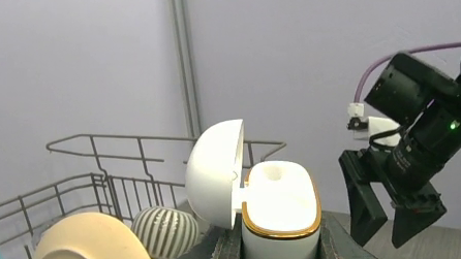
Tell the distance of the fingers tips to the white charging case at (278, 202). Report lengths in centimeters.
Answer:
3.1 centimeters.
